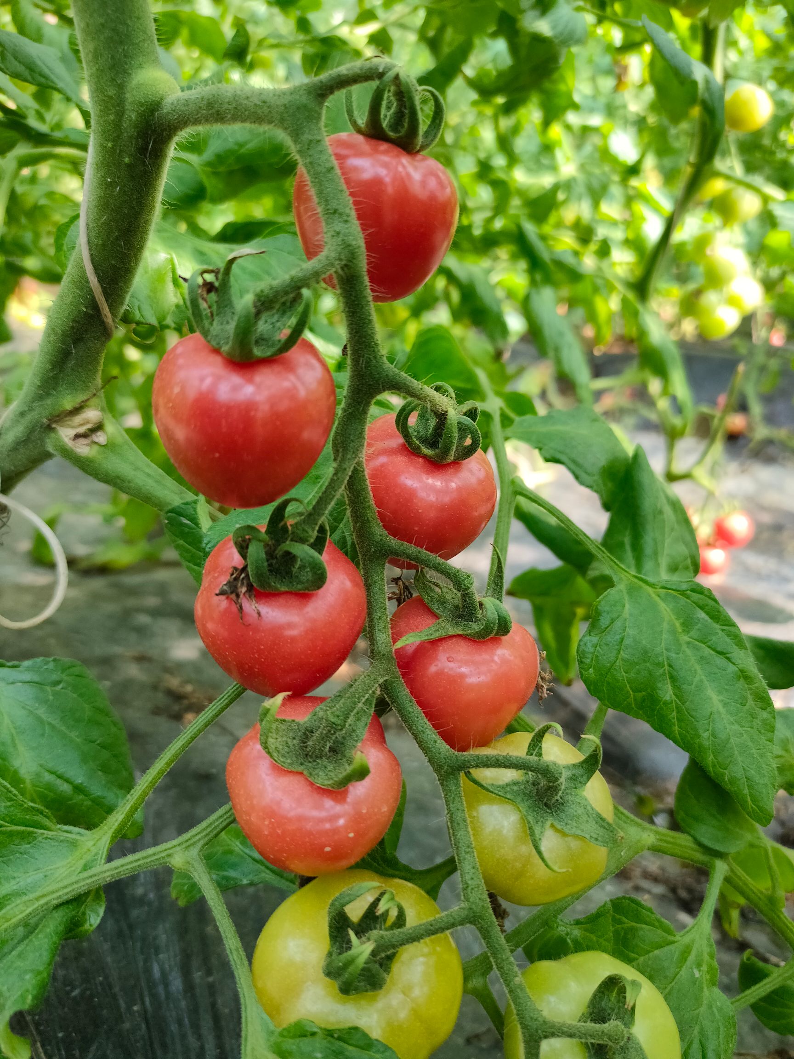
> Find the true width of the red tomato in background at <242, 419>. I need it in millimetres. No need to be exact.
31 millimetres
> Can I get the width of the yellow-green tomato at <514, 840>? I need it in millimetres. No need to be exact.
32 millimetres
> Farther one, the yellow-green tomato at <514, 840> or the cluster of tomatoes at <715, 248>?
the cluster of tomatoes
